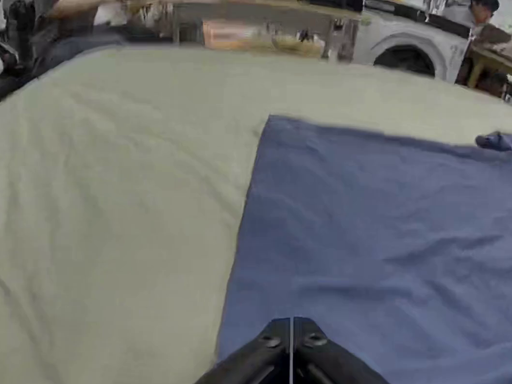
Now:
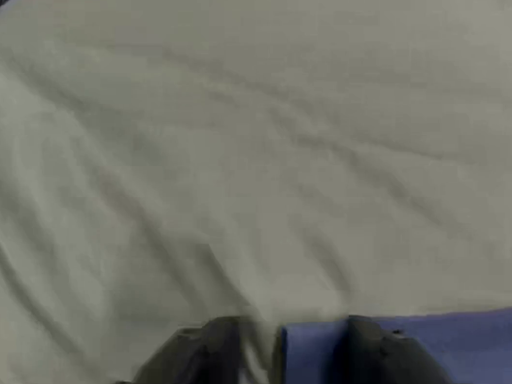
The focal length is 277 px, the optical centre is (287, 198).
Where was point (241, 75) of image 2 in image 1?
[251, 114]
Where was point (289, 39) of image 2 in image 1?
[271, 104]
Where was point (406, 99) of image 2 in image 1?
[316, 124]
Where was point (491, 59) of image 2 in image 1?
[377, 112]
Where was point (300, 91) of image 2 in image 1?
[273, 120]
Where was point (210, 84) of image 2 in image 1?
[239, 115]
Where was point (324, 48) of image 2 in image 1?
[285, 108]
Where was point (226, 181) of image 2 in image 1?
[246, 138]
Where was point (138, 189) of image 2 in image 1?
[214, 137]
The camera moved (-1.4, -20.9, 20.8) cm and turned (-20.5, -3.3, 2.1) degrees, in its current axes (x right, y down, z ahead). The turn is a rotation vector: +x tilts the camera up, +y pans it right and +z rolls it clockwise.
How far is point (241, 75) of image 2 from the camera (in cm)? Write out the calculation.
Same point in image 1: (251, 114)
Lens distortion: too large to triangulate
Estimated depth ≈ 16.7 cm
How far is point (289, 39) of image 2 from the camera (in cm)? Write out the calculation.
Same point in image 1: (271, 104)
Lens distortion: too large to triangulate
Estimated depth ≈ 19.2 cm
